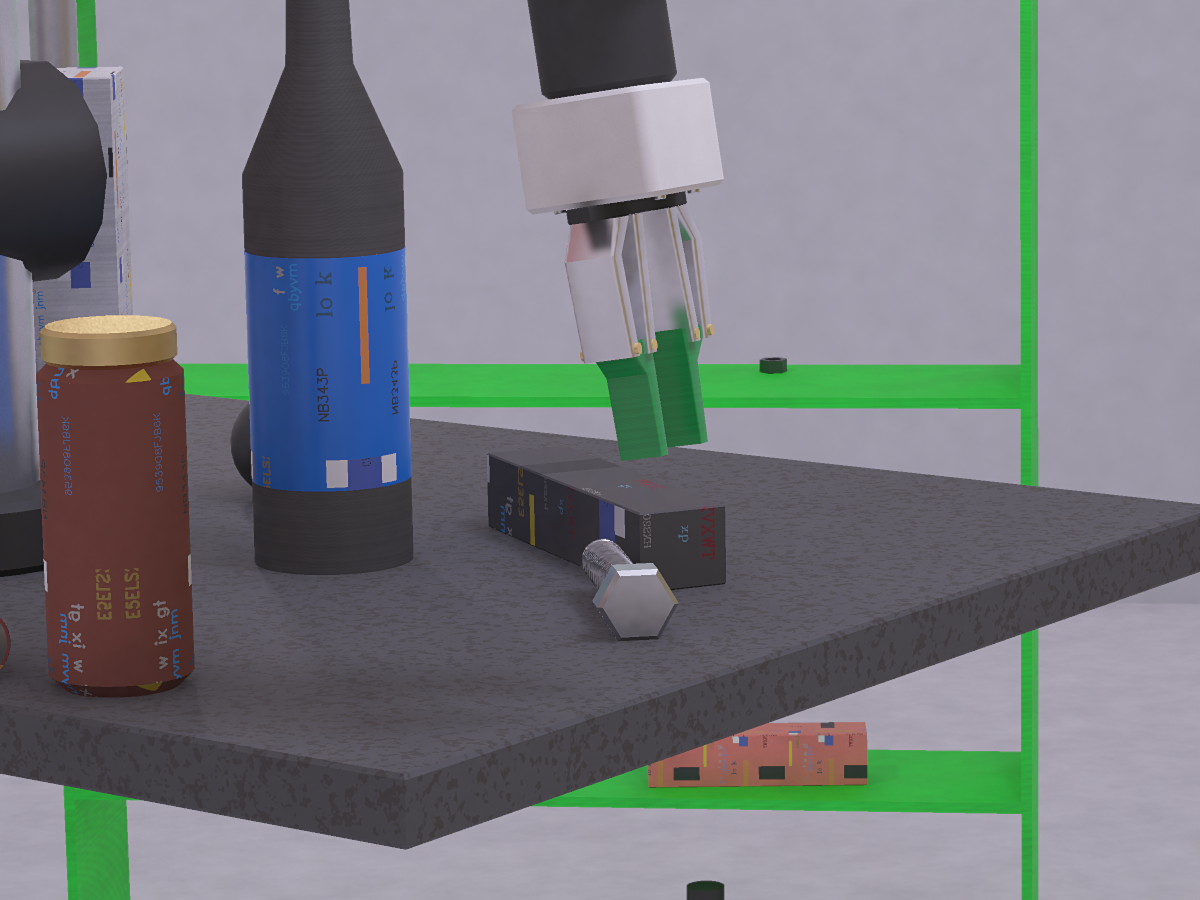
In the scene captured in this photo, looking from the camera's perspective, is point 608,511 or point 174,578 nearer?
point 174,578

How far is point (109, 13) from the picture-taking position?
5.544 m

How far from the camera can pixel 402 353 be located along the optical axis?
2002mm

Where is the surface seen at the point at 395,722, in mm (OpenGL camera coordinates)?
(-82, -109, -1701)

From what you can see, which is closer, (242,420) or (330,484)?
(330,484)

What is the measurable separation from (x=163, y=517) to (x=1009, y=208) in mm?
3771

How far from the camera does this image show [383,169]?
77.88 inches

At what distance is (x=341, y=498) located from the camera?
6.525ft

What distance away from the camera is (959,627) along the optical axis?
1929mm

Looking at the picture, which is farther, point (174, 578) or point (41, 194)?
point (41, 194)

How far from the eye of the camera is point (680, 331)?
5.627 feet

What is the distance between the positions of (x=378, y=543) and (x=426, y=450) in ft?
1.081

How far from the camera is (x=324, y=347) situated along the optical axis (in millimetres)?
1976

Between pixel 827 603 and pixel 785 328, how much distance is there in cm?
359.8

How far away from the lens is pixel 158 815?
178.37 inches

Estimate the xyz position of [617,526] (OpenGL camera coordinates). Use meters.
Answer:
(0.008, -0.035, -1.957)

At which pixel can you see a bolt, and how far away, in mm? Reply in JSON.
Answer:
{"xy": [628, 592], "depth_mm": 1836}

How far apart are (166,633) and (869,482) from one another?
0.558 meters
